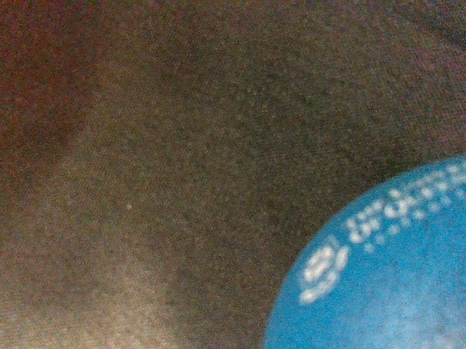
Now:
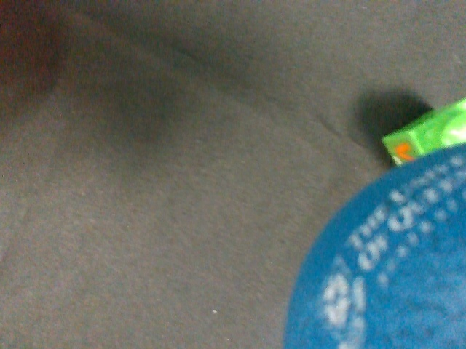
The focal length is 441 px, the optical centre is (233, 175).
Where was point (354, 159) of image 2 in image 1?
out of view
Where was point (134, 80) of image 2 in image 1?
[301, 117]
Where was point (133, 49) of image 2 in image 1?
[300, 30]
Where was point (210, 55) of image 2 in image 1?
out of view
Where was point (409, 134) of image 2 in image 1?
out of view
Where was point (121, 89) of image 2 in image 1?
[266, 143]
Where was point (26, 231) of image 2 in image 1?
out of view
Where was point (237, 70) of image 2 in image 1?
out of view
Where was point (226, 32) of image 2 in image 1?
out of view
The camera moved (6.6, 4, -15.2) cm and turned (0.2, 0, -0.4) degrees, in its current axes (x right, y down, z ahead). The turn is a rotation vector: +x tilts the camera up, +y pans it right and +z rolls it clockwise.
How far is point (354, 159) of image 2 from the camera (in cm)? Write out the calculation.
Match in image 1: out of view, so can't triangulate
Depth by eye ≈ 23.4 cm
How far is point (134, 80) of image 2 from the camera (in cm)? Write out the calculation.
Match in image 1: (301, 117)
Lens distortion: small
Corrected for the turn = (301, 117) rotated by (-0.2, 0, 0.4) degrees = (301, 119)
Parallax in x = 301 − 134 = 167 px
Pixels from centre = 301 − 233 = 68 px
Depth = (focal length × move right − pixels from centre × move ahead) ÷ parallax = (441 × 6.6 − 68 × (-15.2)) ÷ 167 = (2910.6 − (-1033.6)) ÷ 167 = 3944.2 ÷ 167 = 23.6 cm
